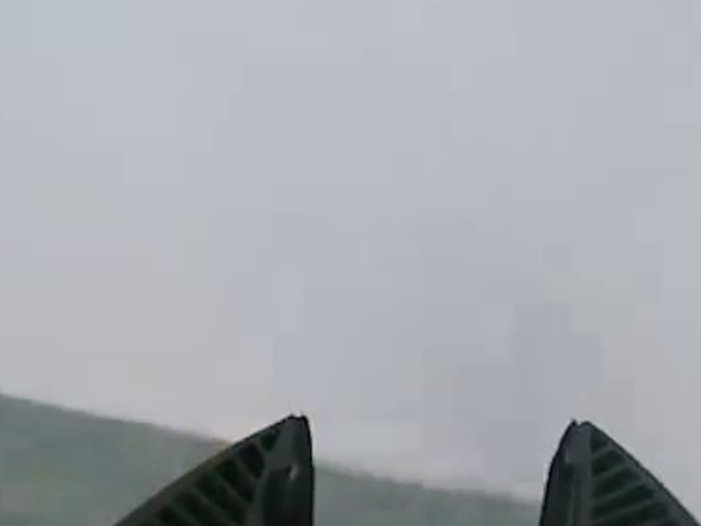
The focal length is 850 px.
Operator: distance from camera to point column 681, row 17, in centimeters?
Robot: 41.7 centimeters
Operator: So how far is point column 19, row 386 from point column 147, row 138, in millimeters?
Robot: 211 millimeters
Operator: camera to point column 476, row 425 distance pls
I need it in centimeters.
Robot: 54.4 centimeters
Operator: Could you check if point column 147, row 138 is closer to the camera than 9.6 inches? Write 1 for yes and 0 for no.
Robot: 0
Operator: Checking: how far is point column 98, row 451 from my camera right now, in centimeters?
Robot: 53.3 centimeters
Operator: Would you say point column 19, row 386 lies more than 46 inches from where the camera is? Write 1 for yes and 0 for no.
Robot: 0
